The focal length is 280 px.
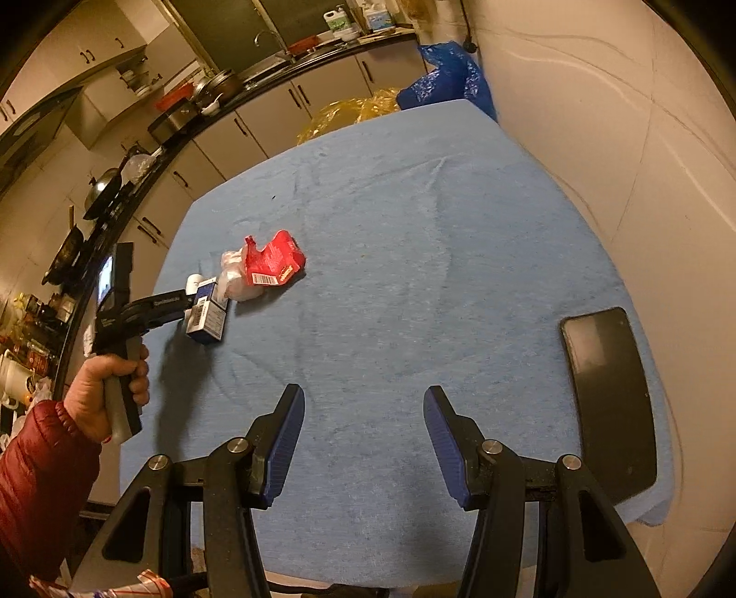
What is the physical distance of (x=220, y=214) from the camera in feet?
1.629

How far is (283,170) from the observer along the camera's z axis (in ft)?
1.595

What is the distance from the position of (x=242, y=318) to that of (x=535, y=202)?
0.382m

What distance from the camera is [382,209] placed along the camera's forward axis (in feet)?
1.102

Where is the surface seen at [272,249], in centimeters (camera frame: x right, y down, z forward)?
(-11.5, -8.8, 34.6)

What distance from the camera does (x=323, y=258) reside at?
1.081 ft

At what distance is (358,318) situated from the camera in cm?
27.4

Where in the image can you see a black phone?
(612, 400)

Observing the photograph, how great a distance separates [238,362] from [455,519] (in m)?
0.271

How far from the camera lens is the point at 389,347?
24.9cm

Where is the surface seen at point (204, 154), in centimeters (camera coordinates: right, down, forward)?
(-101.4, -105.5, 139.3)

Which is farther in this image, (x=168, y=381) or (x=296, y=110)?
(x=296, y=110)

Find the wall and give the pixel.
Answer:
(621, 115)

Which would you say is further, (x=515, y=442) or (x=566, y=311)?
(x=566, y=311)

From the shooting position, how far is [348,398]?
0.239 m

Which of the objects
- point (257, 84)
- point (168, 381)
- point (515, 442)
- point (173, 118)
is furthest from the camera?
point (257, 84)

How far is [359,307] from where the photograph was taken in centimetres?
27.9

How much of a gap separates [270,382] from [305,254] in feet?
0.535

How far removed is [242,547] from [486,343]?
0.730 feet

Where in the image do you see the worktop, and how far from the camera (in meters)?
[414, 276], 0.274 meters
